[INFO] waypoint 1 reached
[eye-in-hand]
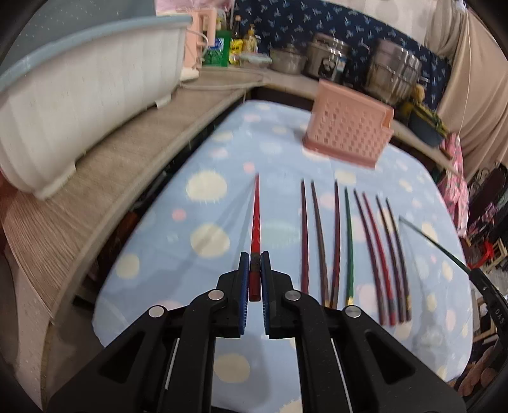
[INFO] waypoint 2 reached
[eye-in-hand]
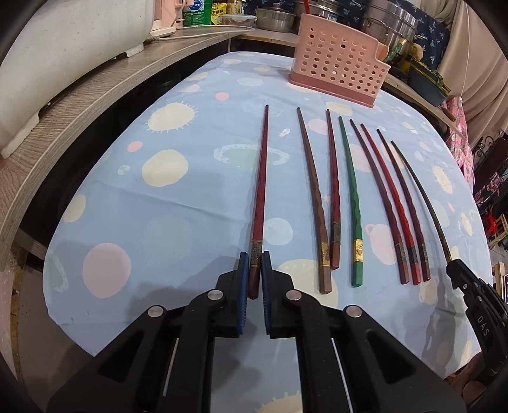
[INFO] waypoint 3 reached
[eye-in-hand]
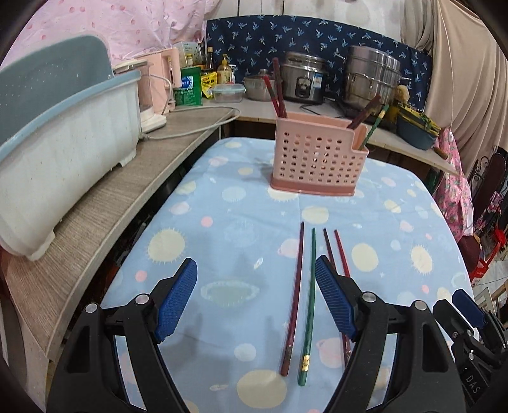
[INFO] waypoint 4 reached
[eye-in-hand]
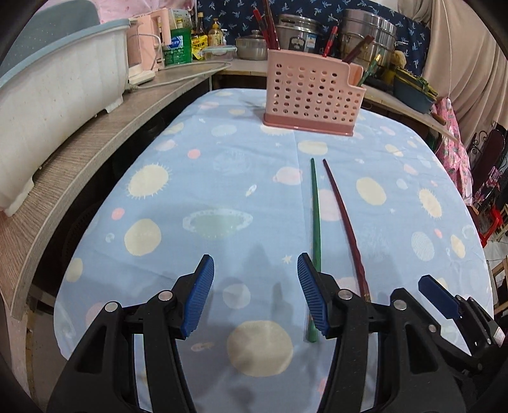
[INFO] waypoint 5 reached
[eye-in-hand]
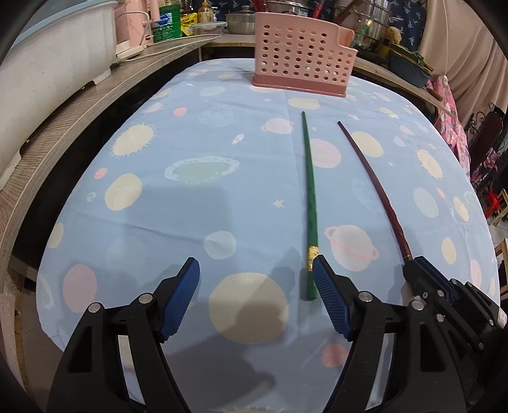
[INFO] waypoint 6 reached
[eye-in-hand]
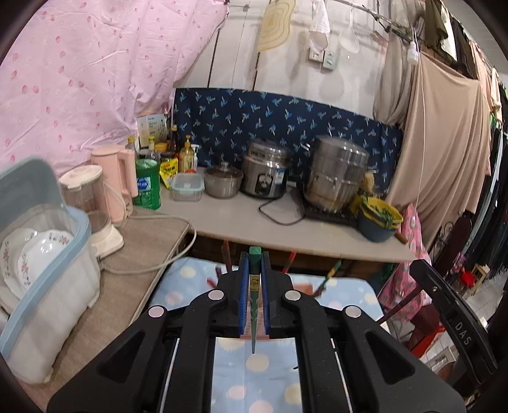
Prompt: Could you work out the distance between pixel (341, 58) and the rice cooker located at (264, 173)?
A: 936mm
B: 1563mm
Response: A: 936mm

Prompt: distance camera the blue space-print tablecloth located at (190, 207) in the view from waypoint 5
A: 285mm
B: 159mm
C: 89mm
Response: B: 159mm

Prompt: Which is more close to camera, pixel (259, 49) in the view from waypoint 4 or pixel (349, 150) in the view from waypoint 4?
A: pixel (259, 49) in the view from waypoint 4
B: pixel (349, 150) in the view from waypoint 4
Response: B: pixel (349, 150) in the view from waypoint 4

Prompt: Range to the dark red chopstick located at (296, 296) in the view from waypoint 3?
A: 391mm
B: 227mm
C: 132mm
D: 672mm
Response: B: 227mm

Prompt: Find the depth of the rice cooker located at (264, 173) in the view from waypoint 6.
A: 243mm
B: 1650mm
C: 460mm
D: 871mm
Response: D: 871mm

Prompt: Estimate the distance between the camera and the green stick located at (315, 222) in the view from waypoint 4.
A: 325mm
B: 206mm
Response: B: 206mm

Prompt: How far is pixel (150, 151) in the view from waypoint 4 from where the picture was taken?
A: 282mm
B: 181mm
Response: A: 282mm

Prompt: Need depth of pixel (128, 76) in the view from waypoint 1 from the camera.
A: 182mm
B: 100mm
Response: A: 182mm

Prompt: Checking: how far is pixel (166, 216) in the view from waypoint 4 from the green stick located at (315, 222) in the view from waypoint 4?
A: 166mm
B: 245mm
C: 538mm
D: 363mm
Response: A: 166mm

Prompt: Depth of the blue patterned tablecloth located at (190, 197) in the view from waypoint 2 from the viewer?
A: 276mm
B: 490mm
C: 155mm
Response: C: 155mm

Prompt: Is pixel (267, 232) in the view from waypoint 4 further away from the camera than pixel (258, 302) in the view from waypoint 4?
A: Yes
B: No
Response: A: Yes

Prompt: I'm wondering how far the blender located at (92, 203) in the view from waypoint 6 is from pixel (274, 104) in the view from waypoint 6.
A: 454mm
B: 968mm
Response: B: 968mm

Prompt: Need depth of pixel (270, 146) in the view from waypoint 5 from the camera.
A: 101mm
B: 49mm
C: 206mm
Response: C: 206mm

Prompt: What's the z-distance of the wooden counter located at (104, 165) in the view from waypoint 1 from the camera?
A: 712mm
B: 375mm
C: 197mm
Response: C: 197mm

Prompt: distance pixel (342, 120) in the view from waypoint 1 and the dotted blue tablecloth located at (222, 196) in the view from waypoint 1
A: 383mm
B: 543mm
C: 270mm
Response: C: 270mm

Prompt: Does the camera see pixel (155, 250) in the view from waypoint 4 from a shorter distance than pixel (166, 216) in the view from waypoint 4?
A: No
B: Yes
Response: B: Yes

